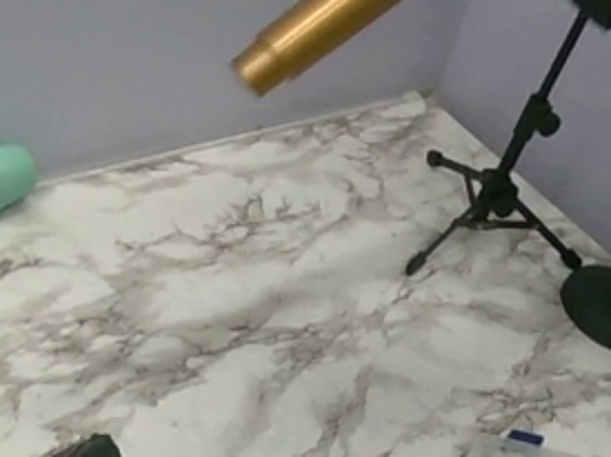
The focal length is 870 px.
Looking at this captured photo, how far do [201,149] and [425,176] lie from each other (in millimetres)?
232

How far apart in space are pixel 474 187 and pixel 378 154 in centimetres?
10.7

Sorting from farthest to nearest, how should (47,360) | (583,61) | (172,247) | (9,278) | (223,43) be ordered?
(583,61), (223,43), (172,247), (9,278), (47,360)

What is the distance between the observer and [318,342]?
0.69 m

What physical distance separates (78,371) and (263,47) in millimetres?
267

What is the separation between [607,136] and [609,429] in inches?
13.82

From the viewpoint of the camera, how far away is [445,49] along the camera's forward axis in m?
1.04

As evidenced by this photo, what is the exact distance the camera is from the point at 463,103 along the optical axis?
1.06 meters

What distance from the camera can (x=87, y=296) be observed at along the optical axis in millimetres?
671

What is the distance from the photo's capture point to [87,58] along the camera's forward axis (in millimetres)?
722

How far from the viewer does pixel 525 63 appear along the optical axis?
38.57 inches

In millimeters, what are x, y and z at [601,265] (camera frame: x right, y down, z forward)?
(302, 36, 865)

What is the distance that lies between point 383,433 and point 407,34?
0.50 meters

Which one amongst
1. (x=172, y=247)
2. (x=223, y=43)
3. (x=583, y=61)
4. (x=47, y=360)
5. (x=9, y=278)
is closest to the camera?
(x=47, y=360)

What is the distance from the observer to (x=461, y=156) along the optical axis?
0.97 m

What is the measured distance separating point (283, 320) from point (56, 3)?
0.925ft

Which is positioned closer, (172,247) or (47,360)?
(47,360)

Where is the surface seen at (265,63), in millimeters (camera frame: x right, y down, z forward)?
(-20, -87, 490)

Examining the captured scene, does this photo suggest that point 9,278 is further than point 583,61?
No

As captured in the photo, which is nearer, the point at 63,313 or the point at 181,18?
the point at 63,313

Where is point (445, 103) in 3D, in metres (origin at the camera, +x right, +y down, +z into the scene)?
(0.171, -0.150, 1.068)

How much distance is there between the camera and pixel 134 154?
815 mm

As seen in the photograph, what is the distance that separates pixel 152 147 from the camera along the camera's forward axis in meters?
0.82
